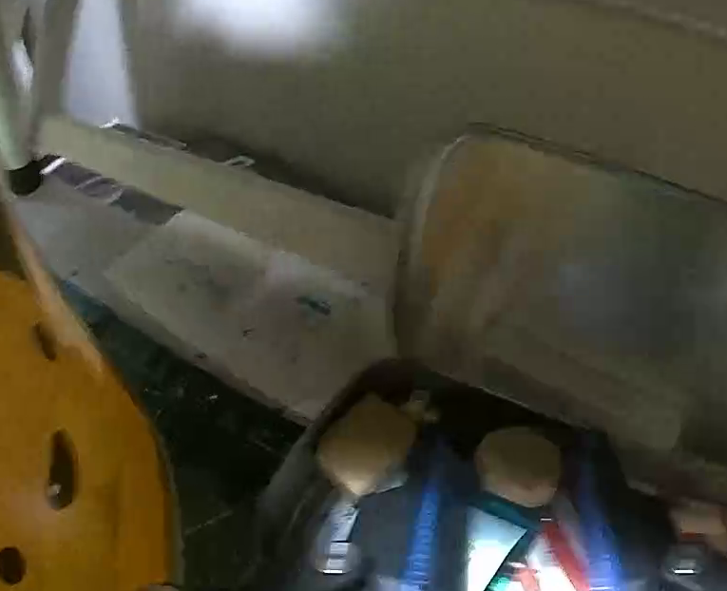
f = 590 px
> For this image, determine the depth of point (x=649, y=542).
8 cm
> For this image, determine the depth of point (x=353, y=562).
8 cm
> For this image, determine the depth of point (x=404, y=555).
8 cm
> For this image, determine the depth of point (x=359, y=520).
9 cm
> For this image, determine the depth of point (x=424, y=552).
8 cm
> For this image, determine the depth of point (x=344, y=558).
8 cm
